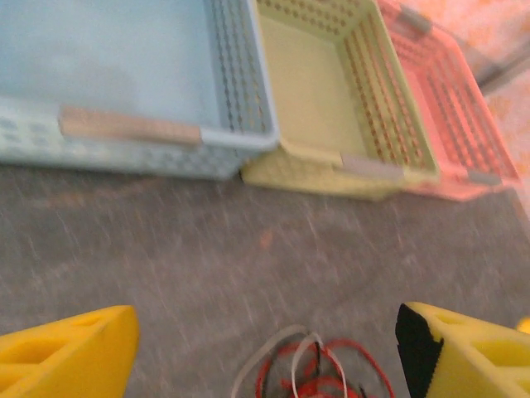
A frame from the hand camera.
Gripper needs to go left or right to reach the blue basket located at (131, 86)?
left
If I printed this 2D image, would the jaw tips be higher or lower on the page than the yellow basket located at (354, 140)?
lower
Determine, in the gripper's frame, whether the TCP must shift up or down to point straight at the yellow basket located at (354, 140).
down
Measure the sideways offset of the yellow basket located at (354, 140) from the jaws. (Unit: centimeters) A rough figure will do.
right by 12 centimeters
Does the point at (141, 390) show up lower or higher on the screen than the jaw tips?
lower
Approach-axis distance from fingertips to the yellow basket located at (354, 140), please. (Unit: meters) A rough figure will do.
roughly 0.36 meters
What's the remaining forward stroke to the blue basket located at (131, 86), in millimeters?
roughly 243 millimeters
